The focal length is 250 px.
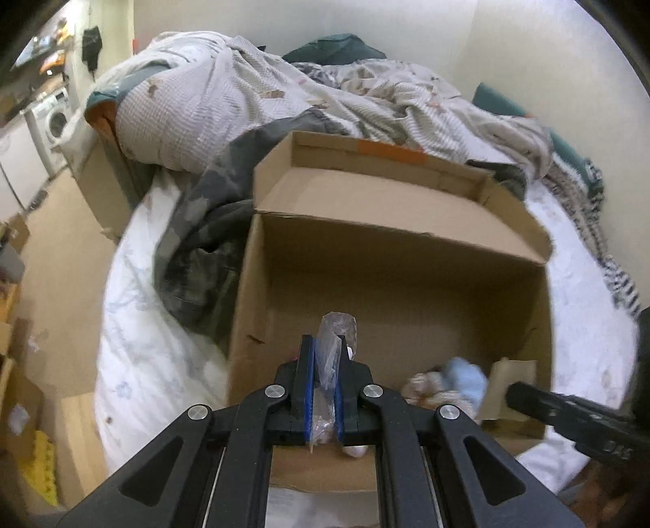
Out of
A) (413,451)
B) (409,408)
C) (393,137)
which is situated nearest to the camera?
(413,451)

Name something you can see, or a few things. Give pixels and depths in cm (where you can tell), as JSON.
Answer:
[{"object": "box", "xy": [390, 259], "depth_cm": 21.6}, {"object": "clear bag", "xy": [331, 349]}]

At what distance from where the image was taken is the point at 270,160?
0.20 meters

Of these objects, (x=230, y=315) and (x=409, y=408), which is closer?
(x=409, y=408)

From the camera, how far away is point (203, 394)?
8.06 inches

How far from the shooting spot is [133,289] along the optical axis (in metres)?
0.26

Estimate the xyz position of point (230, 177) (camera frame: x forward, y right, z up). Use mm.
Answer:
(277, -113, 121)

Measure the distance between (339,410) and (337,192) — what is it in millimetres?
190

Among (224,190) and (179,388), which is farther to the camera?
(224,190)

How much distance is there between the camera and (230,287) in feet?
0.75

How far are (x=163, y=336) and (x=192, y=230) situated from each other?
0.12 meters

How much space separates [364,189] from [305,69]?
0.86 meters

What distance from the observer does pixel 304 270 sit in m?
0.26

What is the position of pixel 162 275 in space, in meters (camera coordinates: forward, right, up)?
(0.209, -0.156, 0.001)

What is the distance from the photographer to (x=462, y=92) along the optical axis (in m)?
1.12

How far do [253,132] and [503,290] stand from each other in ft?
1.26

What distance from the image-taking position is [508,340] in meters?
0.22

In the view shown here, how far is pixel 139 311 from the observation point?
0.797 feet
